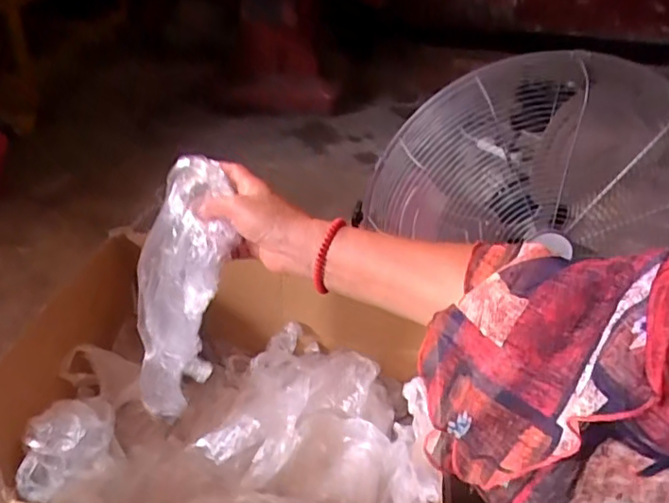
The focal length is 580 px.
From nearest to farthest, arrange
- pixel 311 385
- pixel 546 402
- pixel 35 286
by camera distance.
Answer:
1. pixel 546 402
2. pixel 311 385
3. pixel 35 286

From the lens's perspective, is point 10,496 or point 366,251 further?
point 10,496

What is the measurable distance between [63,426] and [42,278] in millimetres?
716

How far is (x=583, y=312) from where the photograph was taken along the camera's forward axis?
0.33 meters

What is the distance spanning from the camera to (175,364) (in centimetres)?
57.3

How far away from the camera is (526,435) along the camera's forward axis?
34.9 cm

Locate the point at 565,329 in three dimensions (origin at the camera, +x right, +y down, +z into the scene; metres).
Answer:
(0.134, 0.045, 0.335)

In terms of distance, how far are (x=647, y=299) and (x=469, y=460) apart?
157 mm

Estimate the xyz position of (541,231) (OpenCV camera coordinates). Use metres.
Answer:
(0.324, -0.032, 0.903)

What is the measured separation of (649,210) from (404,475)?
0.57 m

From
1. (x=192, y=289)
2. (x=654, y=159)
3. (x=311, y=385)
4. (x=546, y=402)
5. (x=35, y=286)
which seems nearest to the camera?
(x=546, y=402)

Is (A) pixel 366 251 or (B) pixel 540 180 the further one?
(B) pixel 540 180

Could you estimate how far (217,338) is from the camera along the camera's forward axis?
0.86 metres

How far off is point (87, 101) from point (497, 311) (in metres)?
1.77

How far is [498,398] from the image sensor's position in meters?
0.36

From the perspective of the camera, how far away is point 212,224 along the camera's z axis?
0.50 m

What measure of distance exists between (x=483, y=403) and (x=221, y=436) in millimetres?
382

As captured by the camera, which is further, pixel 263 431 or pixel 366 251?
pixel 263 431

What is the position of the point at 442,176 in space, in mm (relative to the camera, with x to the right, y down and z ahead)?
(166, -115, 884)

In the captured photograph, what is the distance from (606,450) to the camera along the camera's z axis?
0.35 meters

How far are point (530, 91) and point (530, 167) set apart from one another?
12.4 cm

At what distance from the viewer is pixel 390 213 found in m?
1.03

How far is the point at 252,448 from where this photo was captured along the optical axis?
650 millimetres
